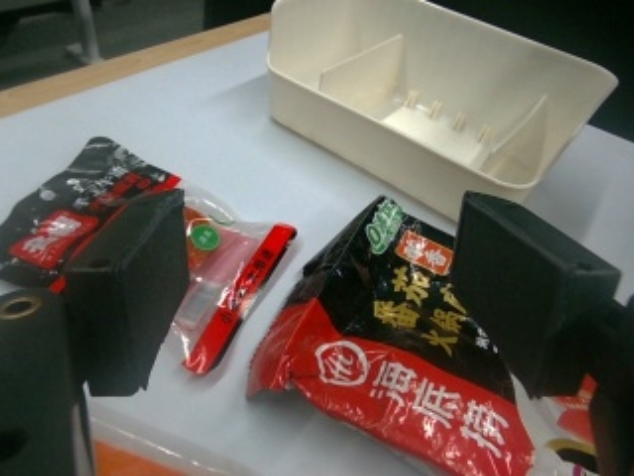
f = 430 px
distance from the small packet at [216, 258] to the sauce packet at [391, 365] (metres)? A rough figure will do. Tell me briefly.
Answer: roughly 0.11 meters
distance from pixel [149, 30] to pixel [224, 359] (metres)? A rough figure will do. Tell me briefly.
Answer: roughly 2.13 meters
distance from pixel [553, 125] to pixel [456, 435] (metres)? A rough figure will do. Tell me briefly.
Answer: roughly 0.27 meters
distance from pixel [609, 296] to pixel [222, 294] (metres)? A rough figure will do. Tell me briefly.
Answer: roughly 0.19 meters
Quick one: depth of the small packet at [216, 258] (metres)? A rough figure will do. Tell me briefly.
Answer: It's roughly 0.25 meters from the lens.
